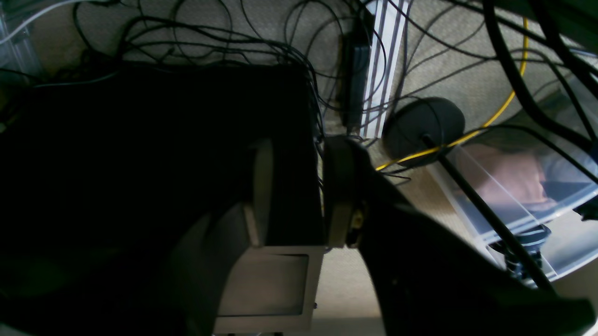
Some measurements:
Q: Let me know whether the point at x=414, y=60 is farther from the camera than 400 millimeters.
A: yep
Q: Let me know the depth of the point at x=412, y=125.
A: about 645 millimeters
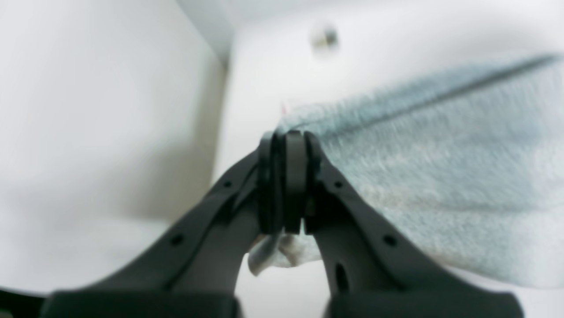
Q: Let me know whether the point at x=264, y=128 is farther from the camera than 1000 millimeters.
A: nope
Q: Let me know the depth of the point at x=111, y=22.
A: about 454 millimeters
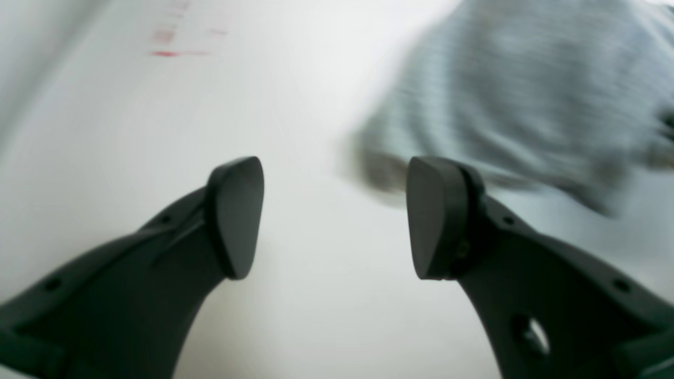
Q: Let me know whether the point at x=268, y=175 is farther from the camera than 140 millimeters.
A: yep
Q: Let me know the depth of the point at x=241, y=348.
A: about 165 millimeters
